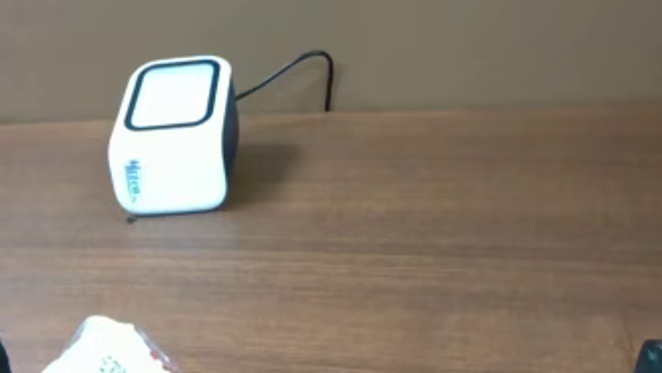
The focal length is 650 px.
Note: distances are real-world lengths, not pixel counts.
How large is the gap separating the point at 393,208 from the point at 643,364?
382 mm

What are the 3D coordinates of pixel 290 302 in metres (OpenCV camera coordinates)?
(-0.025, 0.070, 0.401)

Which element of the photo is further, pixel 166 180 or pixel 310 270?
pixel 166 180

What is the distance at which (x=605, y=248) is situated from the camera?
412 millimetres

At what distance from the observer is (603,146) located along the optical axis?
1.712 feet

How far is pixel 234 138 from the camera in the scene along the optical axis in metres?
0.535

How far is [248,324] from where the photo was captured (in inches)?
15.25

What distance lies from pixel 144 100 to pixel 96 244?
11.9 centimetres

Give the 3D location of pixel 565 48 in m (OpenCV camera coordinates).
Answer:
(0.209, -0.123, 0.571)

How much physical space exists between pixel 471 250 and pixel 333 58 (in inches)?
10.34

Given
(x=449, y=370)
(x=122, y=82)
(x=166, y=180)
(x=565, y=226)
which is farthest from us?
(x=122, y=82)

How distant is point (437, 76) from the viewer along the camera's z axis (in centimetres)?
60.5

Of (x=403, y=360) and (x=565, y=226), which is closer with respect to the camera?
(x=403, y=360)

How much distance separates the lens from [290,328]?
38.2cm

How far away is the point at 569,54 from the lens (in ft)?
1.880

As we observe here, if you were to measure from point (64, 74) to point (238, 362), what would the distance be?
441mm

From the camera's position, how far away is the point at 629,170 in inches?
19.21

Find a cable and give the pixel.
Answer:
(330, 78)
